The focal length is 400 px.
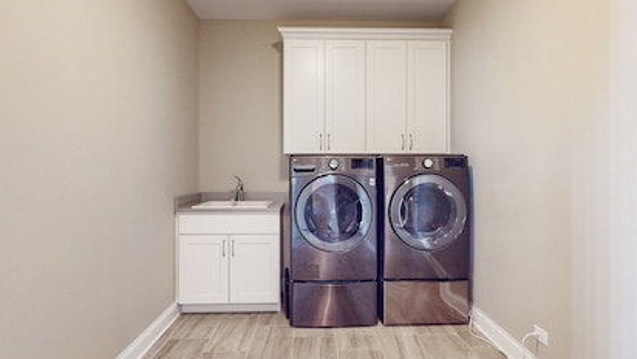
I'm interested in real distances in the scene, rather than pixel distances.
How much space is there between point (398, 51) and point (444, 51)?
0.40m

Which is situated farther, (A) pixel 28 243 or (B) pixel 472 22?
(B) pixel 472 22

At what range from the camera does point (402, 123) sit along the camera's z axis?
3399 mm

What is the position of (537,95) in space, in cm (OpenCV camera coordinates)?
(117, -45, 210)

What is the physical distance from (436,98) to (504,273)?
1575 mm

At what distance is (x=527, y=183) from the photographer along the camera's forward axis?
7.27 ft

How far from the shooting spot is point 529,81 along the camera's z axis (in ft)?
7.15

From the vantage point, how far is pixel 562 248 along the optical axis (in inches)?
75.3

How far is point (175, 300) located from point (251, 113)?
1756mm

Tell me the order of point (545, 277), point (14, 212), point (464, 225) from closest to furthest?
point (14, 212), point (545, 277), point (464, 225)

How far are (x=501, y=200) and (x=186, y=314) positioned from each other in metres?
2.49

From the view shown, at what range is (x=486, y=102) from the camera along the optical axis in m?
2.75

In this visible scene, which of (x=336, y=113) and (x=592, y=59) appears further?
(x=336, y=113)

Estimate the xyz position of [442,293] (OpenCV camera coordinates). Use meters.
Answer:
(0.92, 0.83, 2.94)

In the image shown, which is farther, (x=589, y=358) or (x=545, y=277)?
(x=545, y=277)

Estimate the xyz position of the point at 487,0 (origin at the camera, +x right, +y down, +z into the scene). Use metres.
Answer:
(1.17, -1.24, 2.70)

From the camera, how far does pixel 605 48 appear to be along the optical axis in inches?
62.8

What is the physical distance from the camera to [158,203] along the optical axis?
274 centimetres

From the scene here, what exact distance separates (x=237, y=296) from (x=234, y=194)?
1.00m

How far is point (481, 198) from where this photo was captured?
2.82m

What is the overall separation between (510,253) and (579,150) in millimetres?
845

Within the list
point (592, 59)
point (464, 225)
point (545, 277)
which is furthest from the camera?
point (464, 225)

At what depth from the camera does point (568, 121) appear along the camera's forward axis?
6.08 ft
